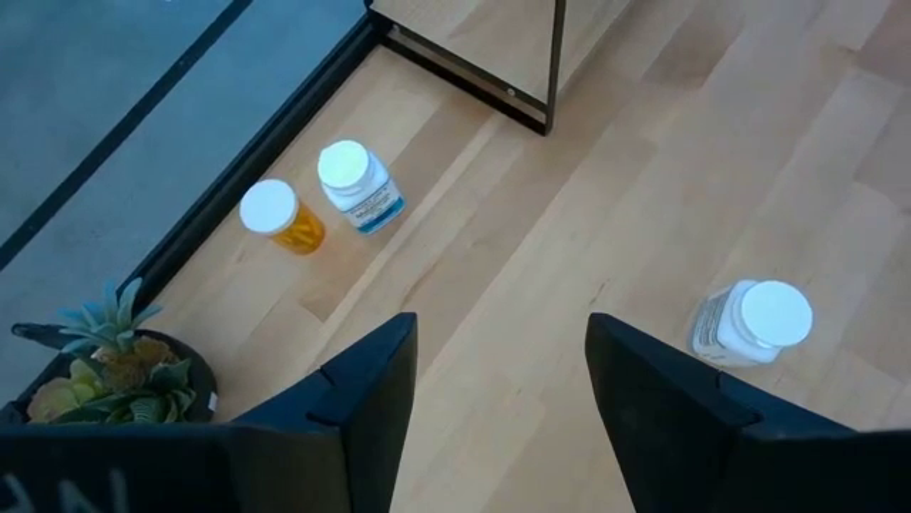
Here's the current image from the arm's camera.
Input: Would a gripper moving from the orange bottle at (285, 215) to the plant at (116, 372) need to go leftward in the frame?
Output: Yes.
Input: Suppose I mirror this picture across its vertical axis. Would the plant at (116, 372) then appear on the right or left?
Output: Right.
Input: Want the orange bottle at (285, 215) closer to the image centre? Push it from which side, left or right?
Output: Left.
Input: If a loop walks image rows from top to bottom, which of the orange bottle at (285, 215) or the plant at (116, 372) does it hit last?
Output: The plant.
